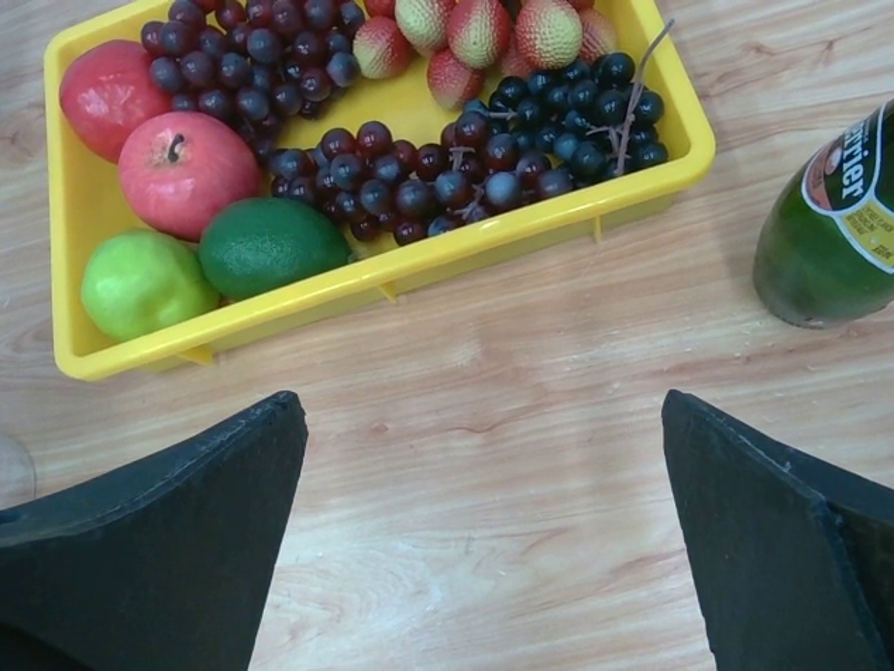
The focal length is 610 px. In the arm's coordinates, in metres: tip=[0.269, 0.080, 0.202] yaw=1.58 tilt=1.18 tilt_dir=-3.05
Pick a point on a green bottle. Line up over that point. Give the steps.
Green bottle: pixel (873, 205)
Going straight down, the gripper lands at: (545, 467)
Offset right in the picture ≈ 0.132 m
Offset up in the picture ≈ 0.078 m
Picture right, in the arm's axes = (cos(yaw), sin(yaw)) = (cos(1.58), sin(1.58)) = (-0.009, 1.000)
Picture up, in the arm's axes = (-sin(yaw), cos(yaw)) = (-1.000, -0.009)
Move = offset right · picture right + offset up · picture up = 0.132 · (-0.009, 1.000) + 0.078 · (-1.000, -0.009) = (-0.079, 0.131) m
Target = tip + move = (0.269, 0.080) + (-0.079, 0.131) = (0.190, 0.211) m
Distance to move = √((-0.079)² + 0.131²) = 0.153 m
Lined up already (within 0.02 m)? 0.153 ≥ 0.02, so no
